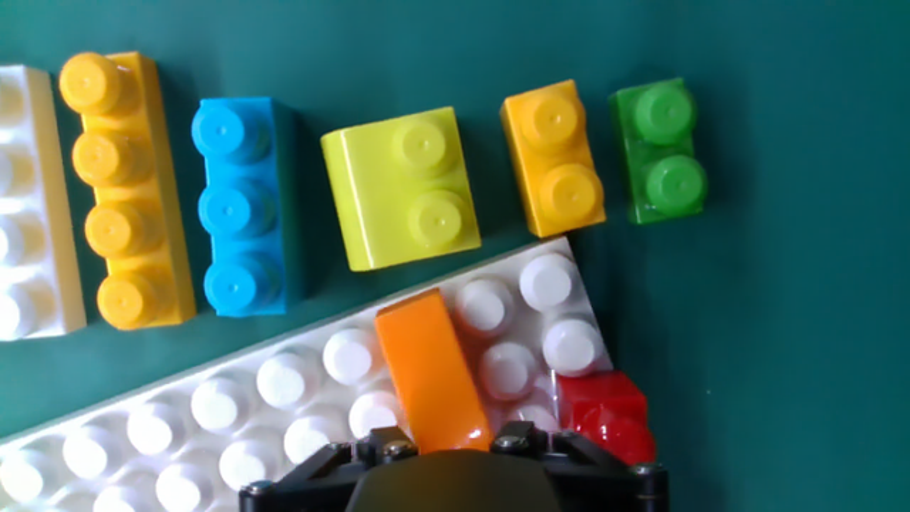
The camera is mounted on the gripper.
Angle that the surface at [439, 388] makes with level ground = 7°
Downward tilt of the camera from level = 84°
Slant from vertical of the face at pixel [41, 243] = 26°
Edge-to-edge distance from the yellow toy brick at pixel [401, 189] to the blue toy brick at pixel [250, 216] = 0.019 m
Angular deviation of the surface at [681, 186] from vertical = 85°
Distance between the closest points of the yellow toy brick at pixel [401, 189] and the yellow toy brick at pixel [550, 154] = 0.020 m
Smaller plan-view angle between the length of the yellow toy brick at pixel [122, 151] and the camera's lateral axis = 83°
